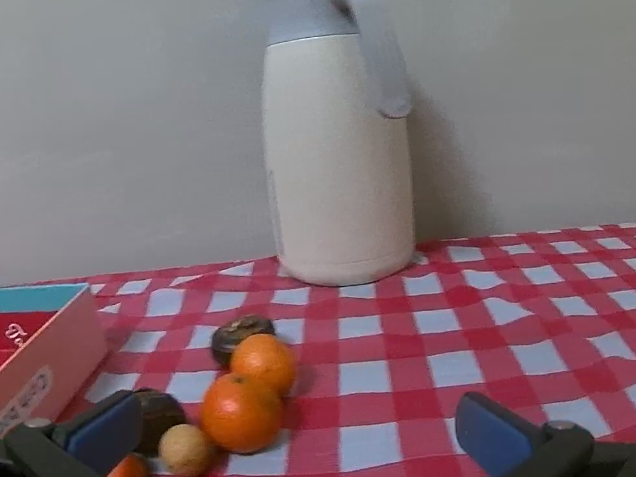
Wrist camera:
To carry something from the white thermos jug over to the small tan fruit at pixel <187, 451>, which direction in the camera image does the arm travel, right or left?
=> left
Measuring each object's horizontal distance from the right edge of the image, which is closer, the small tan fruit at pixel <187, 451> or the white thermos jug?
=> the white thermos jug
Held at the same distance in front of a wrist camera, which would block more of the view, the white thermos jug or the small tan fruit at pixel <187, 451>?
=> the white thermos jug
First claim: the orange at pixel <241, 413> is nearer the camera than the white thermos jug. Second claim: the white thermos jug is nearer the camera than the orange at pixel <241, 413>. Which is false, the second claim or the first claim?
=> the second claim
